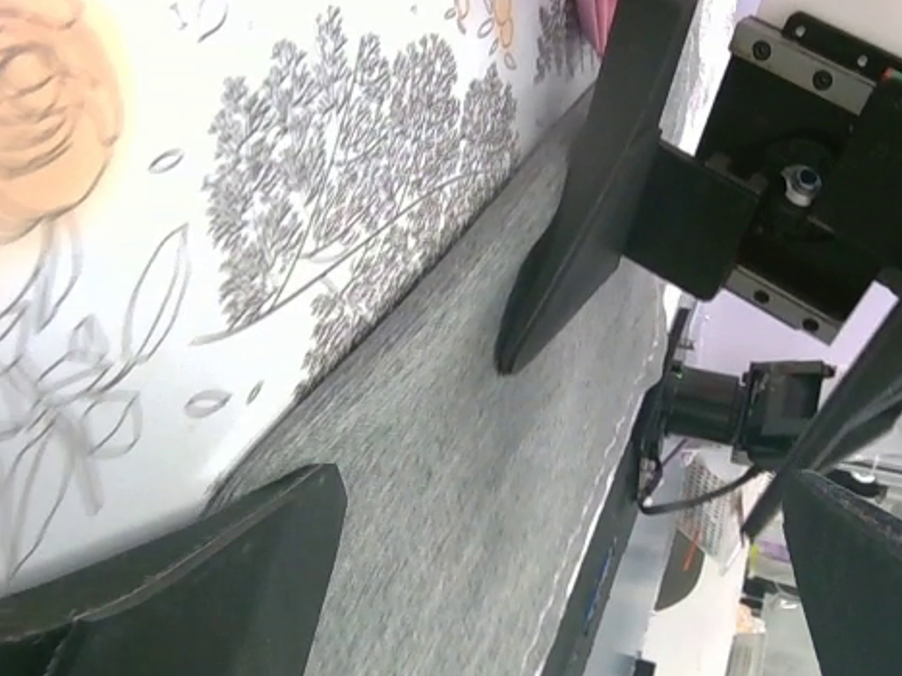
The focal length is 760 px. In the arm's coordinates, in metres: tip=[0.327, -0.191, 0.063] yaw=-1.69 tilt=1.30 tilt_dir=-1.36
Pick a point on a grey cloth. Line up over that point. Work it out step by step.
Grey cloth: pixel (476, 472)
Where the gripper would land: (352, 442)
Gap right in the image ≈ 0.062 m
Gap up in the image ≈ -0.056 m
Image right, in the arm's axes = (cos(yaw), sin(yaw)) = (cos(-1.69), sin(-1.69)) = (-0.119, -0.993)
Image up, in the arm's axes = (-sin(yaw), cos(yaw)) = (0.993, -0.119)
Move = gap right · image right + gap up · image up = 0.062 · (-0.119, -0.993) + (-0.056) · (0.993, -0.119) = (-0.063, -0.055) m
Goal = tip + move = (0.327, -0.191) + (-0.063, -0.055) = (0.264, -0.246) m
Distance to move = √((-0.063)² + (-0.055)²) = 0.084 m
Lined up before the move (within 0.02 m)? 0.084 ≥ 0.02, so no
